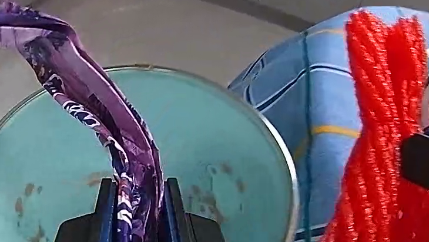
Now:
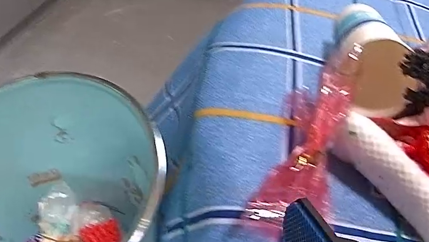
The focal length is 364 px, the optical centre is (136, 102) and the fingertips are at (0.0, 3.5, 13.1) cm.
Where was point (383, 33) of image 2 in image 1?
out of view
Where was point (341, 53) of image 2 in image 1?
out of view
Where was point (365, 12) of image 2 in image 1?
out of view
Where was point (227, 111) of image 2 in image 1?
[344, 130]
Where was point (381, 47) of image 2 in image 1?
out of view
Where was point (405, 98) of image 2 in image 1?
out of view
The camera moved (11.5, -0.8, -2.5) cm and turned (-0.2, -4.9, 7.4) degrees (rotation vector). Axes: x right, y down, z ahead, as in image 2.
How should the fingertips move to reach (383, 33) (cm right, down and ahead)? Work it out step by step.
Same point in image 1: out of view, so can't triangulate
Depth ≈ 20.5 cm
Right of the camera ≈ 17.0 cm
Down from the camera ≈ -4.7 cm
From the fingertips = (right, down, depth) − fingertips = (17.0, -4.7, 20.5) − (0.0, 3.5, 13.1) = (17.0, -8.2, 7.4) cm
Between the fingers? no
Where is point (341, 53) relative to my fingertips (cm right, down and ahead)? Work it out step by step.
Same point in image 1: out of view, so can't triangulate
Depth ≈ 22.6 cm
Right of the camera ≈ 14.5 cm
Down from the camera ≈ -3.4 cm
From the fingertips = (right, down, depth) − fingertips = (14.5, -3.4, 22.6) − (0.0, 3.5, 13.1) = (14.5, -6.9, 9.5) cm
Between the fingers? no
